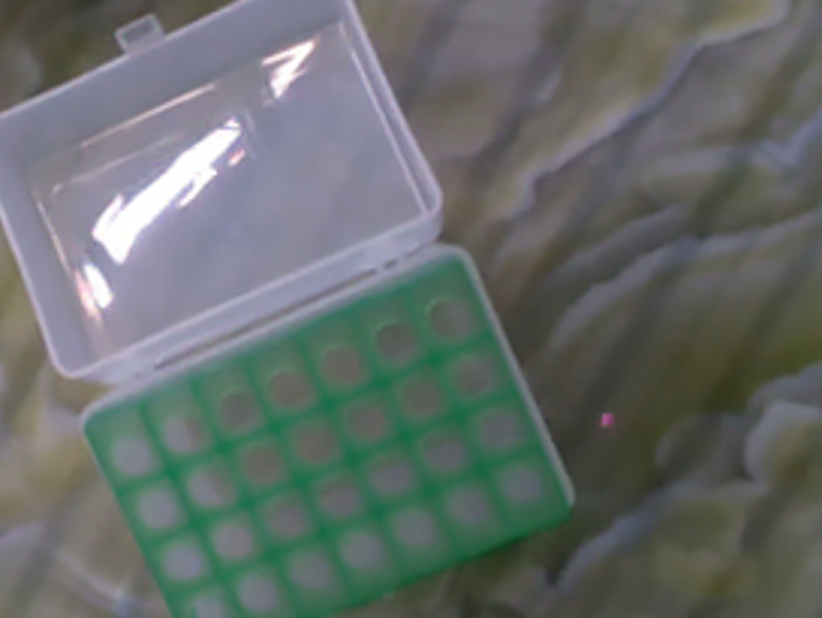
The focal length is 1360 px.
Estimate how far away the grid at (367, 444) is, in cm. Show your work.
Real size ≈ 12.1 cm
Opposite edges: (140, 544), (518, 379)
Size in the image = √((518 − 140)² + (544 − 379)²) = 412 px
Depth = focal length × real size / size in the image = 1360 × 12.1 / 412 = 39.9 cm
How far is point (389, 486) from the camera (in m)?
0.397
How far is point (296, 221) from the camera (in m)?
0.518
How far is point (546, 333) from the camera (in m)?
0.521
